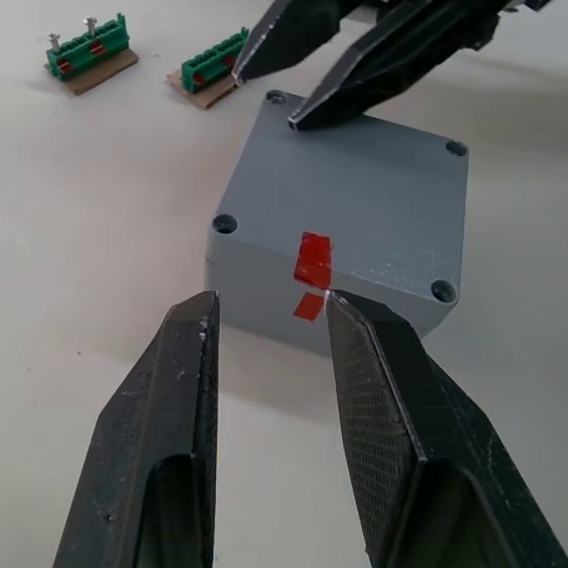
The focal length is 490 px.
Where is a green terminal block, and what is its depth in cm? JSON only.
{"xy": [205, 69], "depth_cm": 25.3}
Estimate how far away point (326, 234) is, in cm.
14.9
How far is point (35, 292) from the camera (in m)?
0.19
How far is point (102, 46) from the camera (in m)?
0.26
